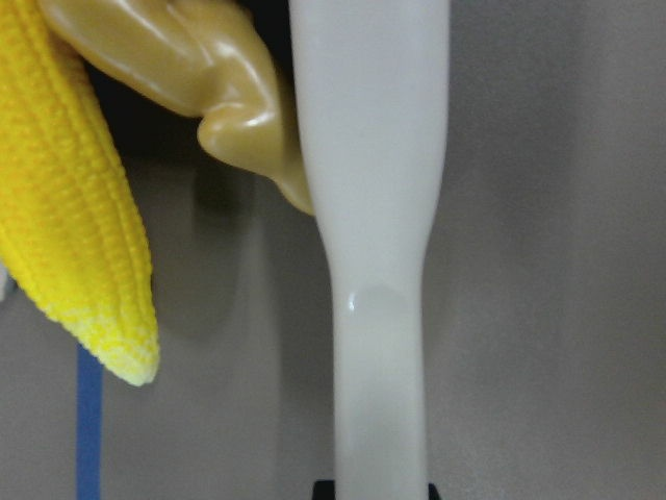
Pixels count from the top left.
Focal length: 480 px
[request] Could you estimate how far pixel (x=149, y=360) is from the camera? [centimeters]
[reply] 17.2 cm
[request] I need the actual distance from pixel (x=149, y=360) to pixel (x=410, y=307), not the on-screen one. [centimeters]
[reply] 10.5 cm
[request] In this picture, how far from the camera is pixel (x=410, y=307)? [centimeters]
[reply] 11.5 cm
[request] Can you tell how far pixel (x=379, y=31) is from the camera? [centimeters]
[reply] 10.8 cm
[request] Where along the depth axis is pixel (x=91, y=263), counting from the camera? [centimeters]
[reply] 15.0 cm
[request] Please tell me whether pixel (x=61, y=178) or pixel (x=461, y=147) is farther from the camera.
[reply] pixel (x=461, y=147)
